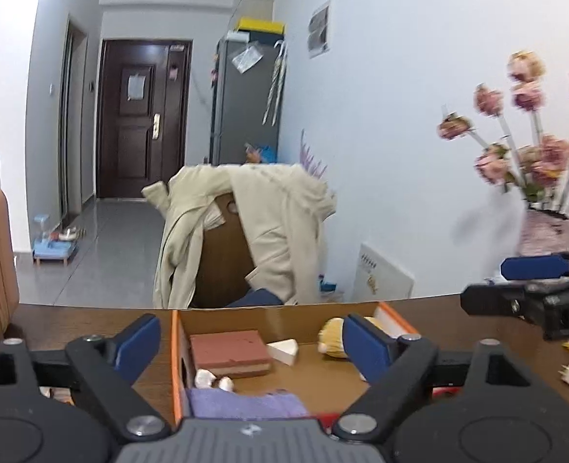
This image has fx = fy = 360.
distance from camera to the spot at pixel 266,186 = 114 centimeters
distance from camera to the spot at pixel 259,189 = 114 centimeters
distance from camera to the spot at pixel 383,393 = 7 centimeters
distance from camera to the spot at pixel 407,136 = 132 centimeters
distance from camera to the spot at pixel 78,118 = 340 centimeters
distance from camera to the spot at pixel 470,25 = 91 centimeters
